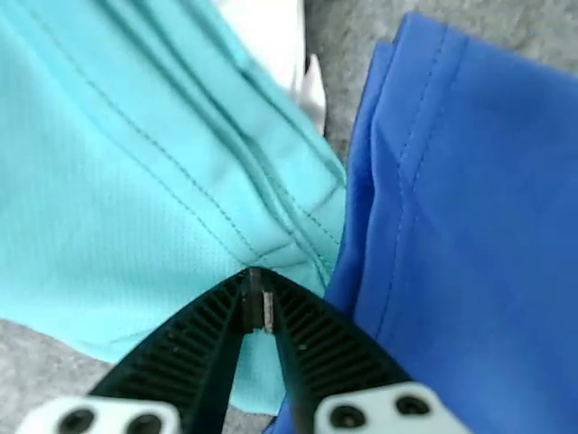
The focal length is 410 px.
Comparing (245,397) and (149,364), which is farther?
(245,397)

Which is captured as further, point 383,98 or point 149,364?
point 383,98

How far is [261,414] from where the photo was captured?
0.14m

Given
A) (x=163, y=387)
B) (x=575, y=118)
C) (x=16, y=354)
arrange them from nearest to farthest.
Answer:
(x=163, y=387) → (x=575, y=118) → (x=16, y=354)

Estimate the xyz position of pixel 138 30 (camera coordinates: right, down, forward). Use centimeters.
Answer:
(-3.4, -4.5, 10.2)

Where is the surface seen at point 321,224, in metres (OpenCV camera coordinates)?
(0.012, 0.004, 0.116)

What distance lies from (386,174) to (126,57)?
0.241 ft

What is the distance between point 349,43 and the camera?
0.11 metres

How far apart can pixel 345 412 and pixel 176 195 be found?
6.7cm

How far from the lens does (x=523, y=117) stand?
107 millimetres

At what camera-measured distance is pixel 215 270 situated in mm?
118

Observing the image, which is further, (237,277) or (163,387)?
(237,277)

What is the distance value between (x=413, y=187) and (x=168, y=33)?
0.08 m

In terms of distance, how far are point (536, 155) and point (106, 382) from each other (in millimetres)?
117

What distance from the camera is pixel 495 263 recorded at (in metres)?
0.12

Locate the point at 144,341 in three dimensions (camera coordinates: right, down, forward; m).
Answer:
(-0.031, 0.030, 0.094)

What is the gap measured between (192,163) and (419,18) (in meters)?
0.07

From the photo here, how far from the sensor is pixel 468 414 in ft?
0.43

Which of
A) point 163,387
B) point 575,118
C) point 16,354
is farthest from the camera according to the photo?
point 16,354

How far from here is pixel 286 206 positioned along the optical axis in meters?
0.11

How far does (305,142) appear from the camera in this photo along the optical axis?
110 mm

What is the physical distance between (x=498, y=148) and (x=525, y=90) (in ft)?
0.05

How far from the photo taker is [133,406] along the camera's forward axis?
0.246ft
